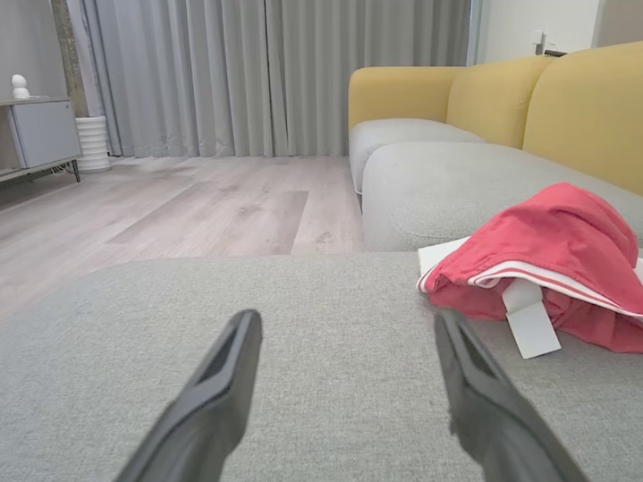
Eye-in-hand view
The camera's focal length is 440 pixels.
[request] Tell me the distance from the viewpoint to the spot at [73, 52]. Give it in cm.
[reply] 311.7 centimeters.
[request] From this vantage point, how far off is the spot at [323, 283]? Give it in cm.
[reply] 41.0 centimeters.
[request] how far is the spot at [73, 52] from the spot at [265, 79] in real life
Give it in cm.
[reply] 137.1 centimeters.
